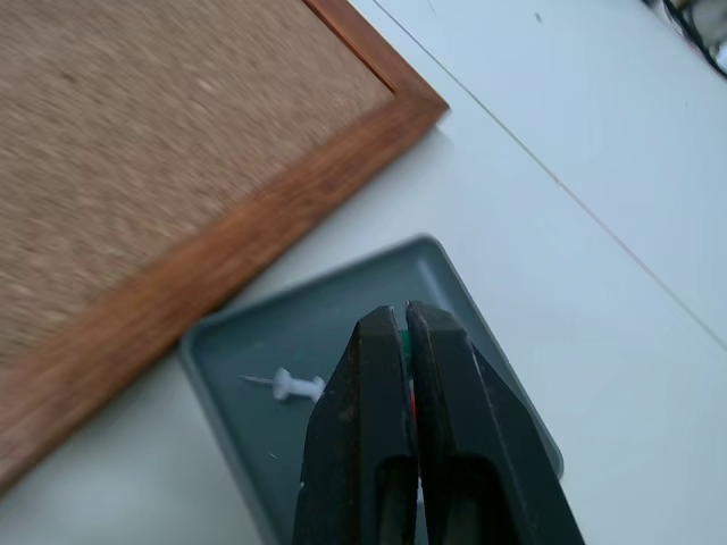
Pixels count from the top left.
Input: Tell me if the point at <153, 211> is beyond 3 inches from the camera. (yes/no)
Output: Yes.
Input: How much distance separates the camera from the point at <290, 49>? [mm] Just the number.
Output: 168
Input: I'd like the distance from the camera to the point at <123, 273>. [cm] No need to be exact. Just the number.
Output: 11
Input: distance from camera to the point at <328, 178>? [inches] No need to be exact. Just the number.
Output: 6
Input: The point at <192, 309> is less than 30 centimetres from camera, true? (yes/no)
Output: Yes.
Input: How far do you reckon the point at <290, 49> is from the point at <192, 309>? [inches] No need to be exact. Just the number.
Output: 4
